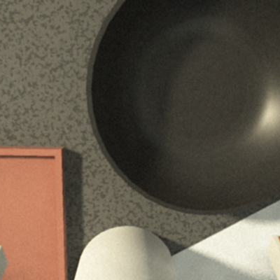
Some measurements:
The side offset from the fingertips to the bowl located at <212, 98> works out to 4.9 centimeters right.
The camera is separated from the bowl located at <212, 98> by 24.1 centimeters.
